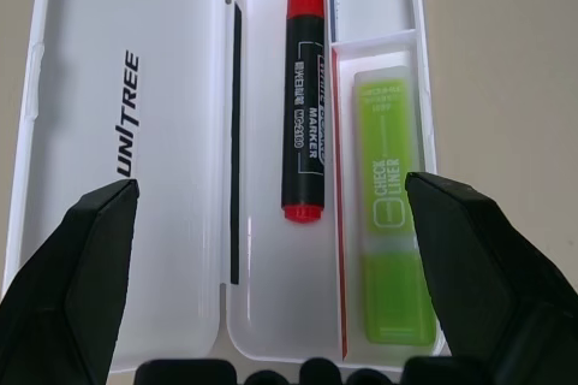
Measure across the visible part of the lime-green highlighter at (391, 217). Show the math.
True size ≈ 11.1 cm
Opposite edges: (379, 70), (402, 344)
Size in pixels = sqrt((402 - 379)^2 + (344 - 70)^2) = 275 px
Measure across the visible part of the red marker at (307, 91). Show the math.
True size ≈ 1.7 cm
Opposite edges: (285, 91), (323, 91)
Size in pixels = 323 - 285 = 38 px
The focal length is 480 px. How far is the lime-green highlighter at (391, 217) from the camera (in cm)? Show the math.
Distance from the camera = focal length * true size / size in pixels = 480 * 11.1 / 275 = 19.4 cm
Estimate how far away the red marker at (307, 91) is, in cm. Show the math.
Distance from the camera = focal length * true size / size in pixels = 480 * 1.7 / 38 = 21.5 cm
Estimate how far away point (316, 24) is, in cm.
21.6
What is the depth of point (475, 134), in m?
0.191
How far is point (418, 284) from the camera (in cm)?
17.6
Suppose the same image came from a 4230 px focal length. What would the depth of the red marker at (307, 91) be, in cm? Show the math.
Distance from the camera = focal length * true size / size in pixels = 4230 * 1.7 / 38 = 189.2 cm
